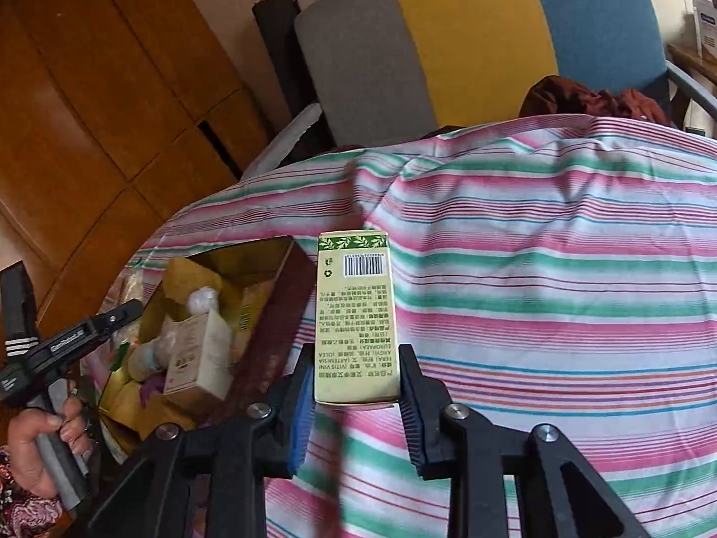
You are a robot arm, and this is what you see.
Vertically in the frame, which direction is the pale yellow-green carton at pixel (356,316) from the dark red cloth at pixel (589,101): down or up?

down

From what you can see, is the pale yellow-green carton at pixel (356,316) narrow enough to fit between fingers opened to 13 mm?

no

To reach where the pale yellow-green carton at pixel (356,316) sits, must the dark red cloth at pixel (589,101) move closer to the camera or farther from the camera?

closer

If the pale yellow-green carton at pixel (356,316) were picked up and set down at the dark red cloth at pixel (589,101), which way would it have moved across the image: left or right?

right

